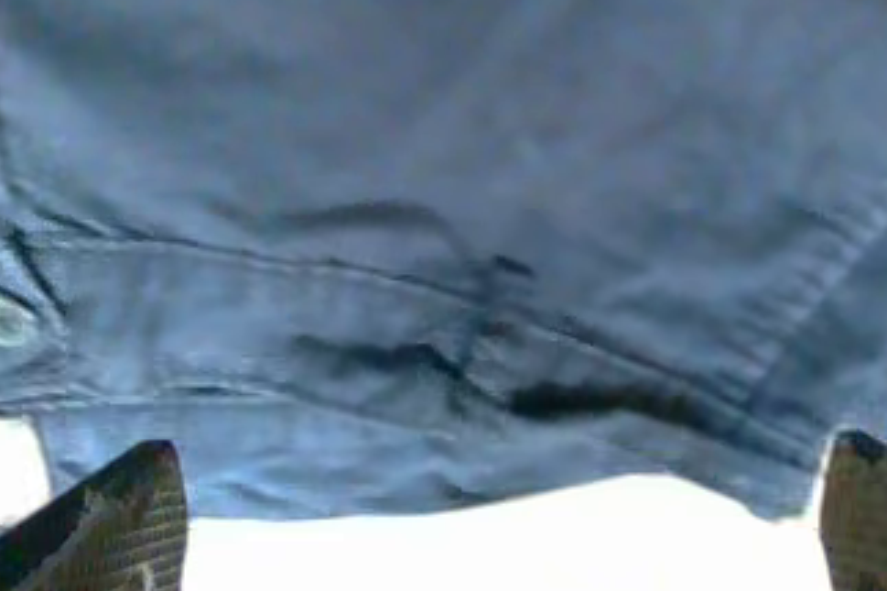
finger-to-small button at [1, 322] gap	164 mm
the cloth at [435, 100] separation from fingertips	126 mm
